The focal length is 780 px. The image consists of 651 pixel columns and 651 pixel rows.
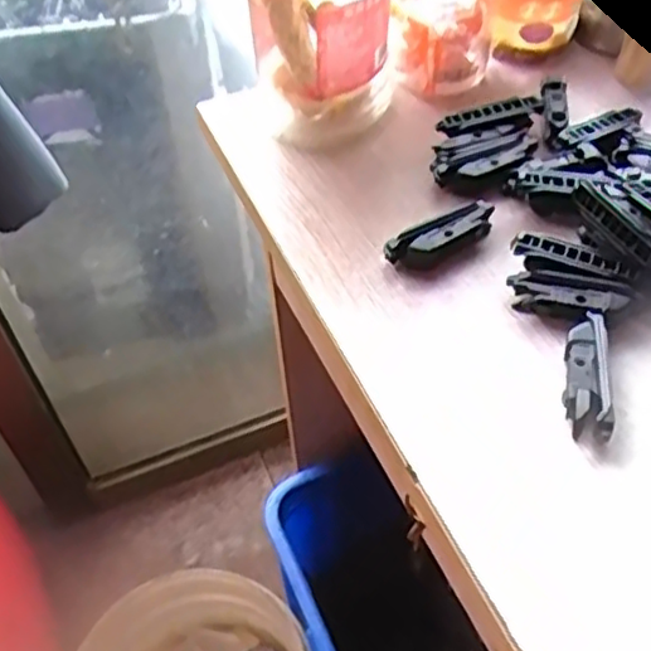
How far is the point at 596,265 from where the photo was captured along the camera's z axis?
45.7 centimetres

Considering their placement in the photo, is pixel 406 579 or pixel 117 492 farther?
pixel 117 492

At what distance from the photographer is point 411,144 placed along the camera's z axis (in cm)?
57.9

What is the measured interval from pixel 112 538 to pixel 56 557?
0.083 m

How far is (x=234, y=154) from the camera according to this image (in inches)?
21.47

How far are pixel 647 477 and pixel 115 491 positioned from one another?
984mm

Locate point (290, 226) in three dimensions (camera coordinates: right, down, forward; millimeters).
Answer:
(-23, -66, 511)

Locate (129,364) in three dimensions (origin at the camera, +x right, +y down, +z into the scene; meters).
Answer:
(-0.334, 0.066, 1.347)

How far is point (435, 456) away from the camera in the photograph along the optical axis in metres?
0.403

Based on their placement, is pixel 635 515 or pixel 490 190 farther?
pixel 490 190

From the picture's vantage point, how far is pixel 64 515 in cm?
119.8

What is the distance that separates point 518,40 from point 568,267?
0.840 feet

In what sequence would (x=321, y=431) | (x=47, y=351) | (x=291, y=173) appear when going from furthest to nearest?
(x=47, y=351)
(x=321, y=431)
(x=291, y=173)

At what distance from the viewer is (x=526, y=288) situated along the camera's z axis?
17.68 inches

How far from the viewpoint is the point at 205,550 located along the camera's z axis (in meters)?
1.191

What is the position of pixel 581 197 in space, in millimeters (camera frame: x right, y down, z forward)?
(164, -82, 487)

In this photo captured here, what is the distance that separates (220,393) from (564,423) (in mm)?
944

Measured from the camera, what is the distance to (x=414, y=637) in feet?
3.129

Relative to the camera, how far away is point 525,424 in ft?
1.350

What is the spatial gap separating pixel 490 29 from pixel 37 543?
3.126 feet

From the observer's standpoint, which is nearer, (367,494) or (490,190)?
(490,190)

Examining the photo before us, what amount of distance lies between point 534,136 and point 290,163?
0.573 feet

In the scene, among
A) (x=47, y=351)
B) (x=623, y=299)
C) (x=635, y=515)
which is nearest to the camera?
(x=635, y=515)
